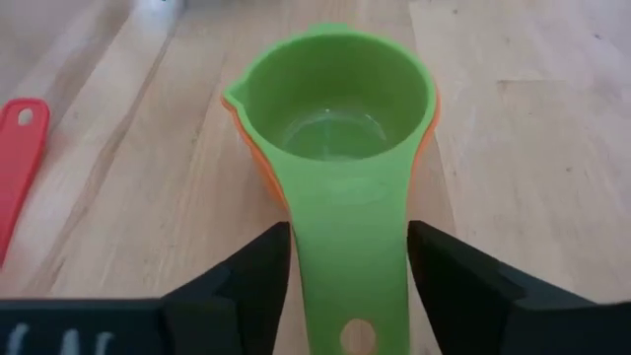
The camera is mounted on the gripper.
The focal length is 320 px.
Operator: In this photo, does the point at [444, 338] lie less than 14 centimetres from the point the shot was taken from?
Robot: Yes
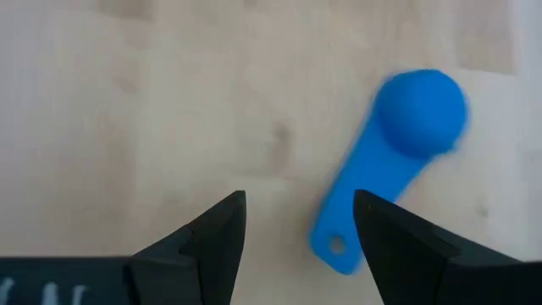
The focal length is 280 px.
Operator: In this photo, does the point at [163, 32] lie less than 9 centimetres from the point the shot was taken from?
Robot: No
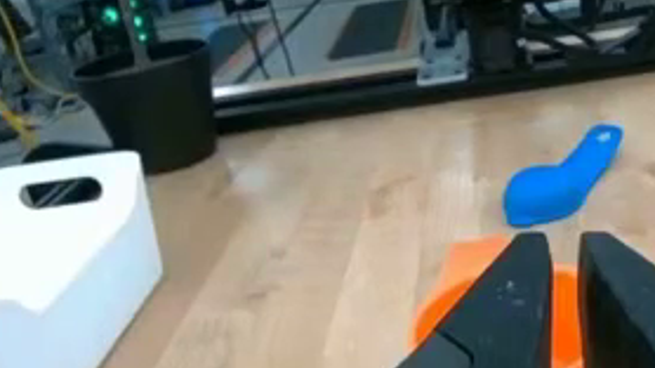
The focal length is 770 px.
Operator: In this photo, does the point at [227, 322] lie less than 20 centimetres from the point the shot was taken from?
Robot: No
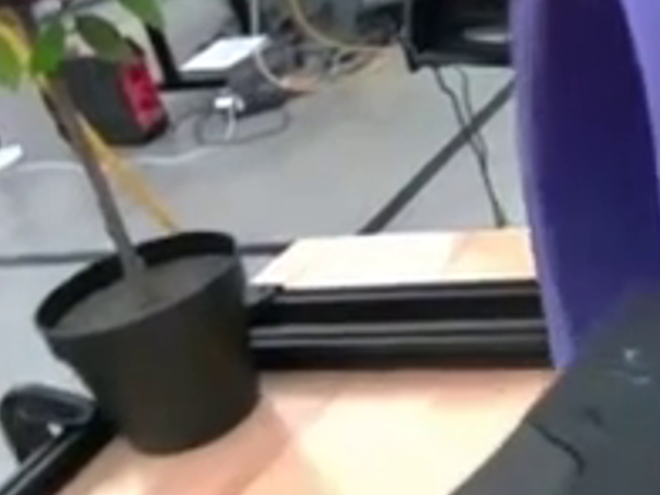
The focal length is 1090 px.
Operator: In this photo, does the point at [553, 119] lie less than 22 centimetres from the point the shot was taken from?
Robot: Yes
